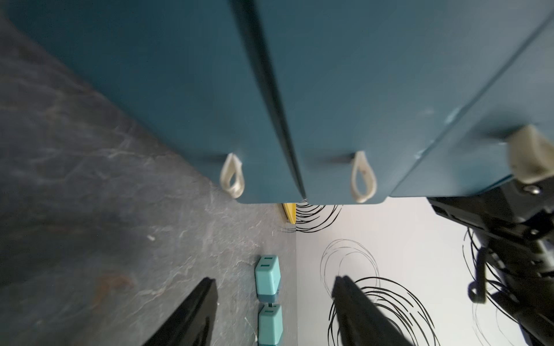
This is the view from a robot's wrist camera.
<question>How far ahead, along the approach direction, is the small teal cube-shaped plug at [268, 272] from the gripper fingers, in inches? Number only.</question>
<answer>4.3</answer>
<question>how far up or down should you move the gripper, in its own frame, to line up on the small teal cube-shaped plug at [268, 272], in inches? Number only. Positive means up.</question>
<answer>-5.1</answer>
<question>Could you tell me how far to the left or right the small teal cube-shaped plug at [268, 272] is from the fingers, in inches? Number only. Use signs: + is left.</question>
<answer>+0.3</answer>
